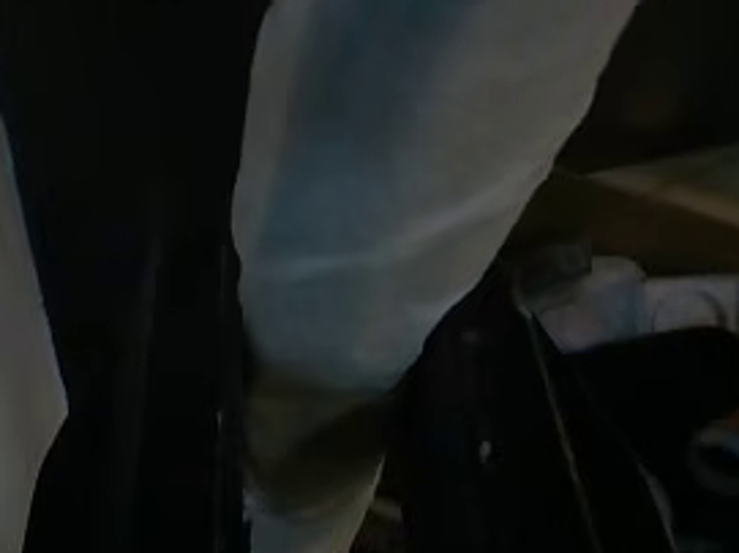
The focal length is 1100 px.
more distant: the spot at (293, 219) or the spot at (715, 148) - the spot at (715, 148)
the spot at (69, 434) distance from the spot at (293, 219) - 2.1 cm
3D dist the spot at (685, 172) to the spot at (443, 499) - 85.2 cm
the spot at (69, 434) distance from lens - 7.3 cm
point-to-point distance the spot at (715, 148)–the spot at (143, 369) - 87.4 cm
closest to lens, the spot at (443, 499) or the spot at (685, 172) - the spot at (443, 499)
